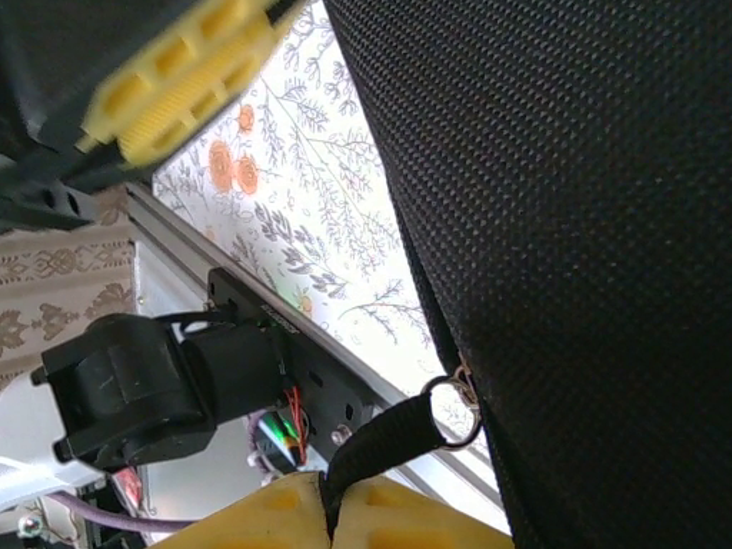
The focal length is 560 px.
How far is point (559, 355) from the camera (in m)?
0.061
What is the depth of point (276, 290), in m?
0.399
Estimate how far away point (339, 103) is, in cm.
30.5
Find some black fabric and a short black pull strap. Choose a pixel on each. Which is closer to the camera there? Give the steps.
Black fabric: at (566, 99), depth ≈ 6.2 cm
Short black pull strap: at (401, 435), depth ≈ 8.4 cm
Depths: 6.2 < 8.4
Closer: black fabric
